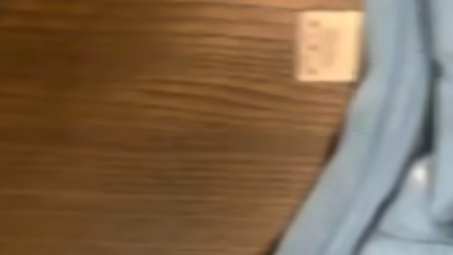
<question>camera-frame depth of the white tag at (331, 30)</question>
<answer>About 23.7 centimeters from the camera.</answer>
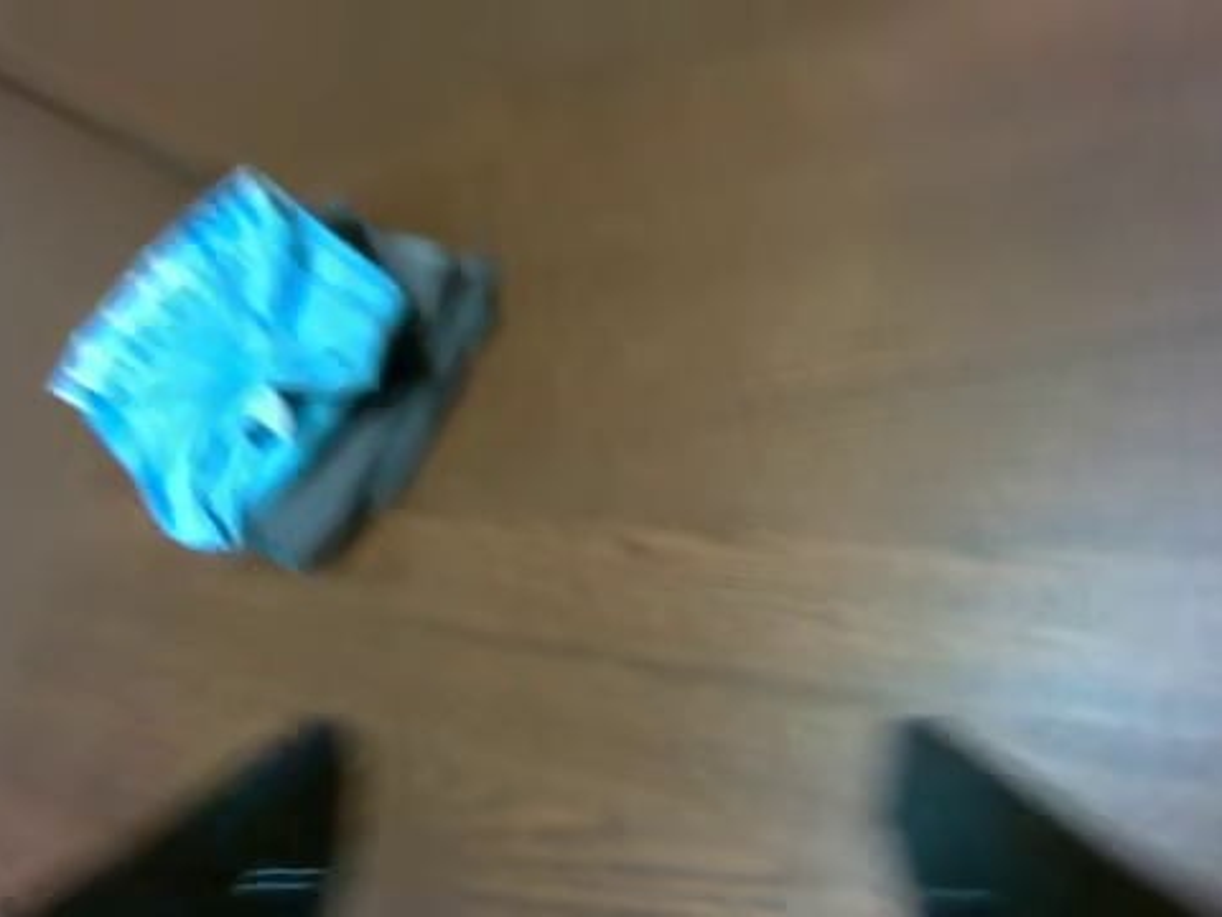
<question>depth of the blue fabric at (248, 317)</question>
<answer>About 58.4 centimeters from the camera.</answer>
